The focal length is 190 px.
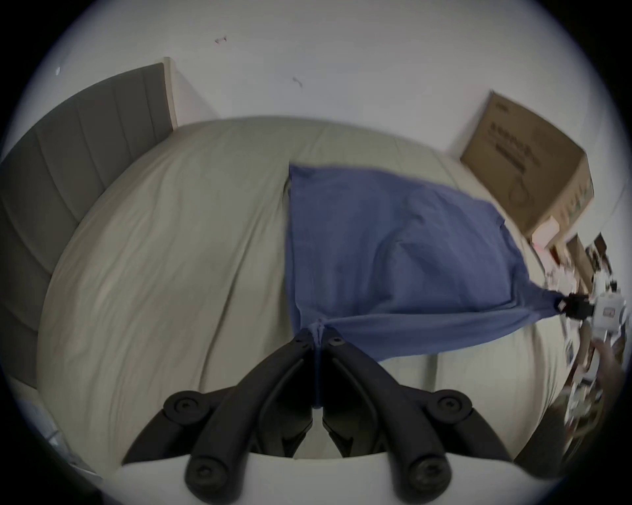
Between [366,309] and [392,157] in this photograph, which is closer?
[366,309]

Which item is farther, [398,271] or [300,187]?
[300,187]

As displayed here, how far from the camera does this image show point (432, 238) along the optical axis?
0.24 meters

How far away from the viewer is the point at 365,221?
0.842 ft

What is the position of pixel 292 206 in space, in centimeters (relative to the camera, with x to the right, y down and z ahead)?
(-3.4, -6.8, 26.6)

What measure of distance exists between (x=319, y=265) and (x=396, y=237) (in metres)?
0.11

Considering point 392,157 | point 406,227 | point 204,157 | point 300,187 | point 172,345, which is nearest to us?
point 172,345

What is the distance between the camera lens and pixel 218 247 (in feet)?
0.72

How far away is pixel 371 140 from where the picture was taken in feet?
1.81

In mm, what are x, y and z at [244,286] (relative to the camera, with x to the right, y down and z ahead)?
(-80, 37, 195)

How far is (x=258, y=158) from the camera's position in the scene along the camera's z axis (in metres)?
0.37

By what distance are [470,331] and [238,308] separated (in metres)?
0.28

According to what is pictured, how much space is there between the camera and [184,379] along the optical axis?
0.410ft

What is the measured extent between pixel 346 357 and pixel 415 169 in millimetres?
557

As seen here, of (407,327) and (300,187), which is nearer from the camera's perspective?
(407,327)

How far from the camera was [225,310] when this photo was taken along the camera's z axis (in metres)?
0.18

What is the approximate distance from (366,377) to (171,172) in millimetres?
498

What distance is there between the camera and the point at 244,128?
50.5 cm

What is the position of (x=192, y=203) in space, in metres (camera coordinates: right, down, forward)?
(-0.210, -0.085, 0.265)

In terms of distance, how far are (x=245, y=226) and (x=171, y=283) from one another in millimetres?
126

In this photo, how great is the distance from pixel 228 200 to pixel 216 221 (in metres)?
0.05

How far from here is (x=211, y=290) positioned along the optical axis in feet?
0.61

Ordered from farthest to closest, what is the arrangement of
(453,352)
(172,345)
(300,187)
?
(300,187) > (453,352) > (172,345)
